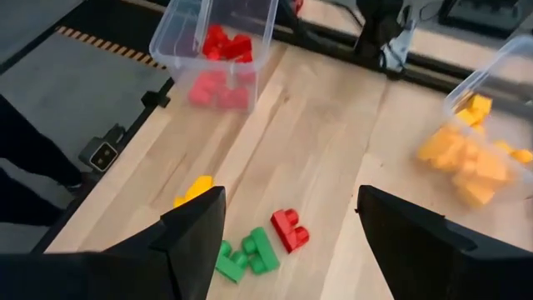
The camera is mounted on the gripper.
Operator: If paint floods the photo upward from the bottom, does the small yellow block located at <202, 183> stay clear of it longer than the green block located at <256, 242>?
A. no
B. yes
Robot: B
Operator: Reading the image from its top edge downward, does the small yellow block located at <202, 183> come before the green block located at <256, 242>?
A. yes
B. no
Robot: A
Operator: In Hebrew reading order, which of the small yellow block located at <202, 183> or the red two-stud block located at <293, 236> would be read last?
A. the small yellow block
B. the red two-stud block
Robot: A
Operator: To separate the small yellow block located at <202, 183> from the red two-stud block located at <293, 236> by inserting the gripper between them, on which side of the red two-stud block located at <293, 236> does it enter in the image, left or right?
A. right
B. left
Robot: B
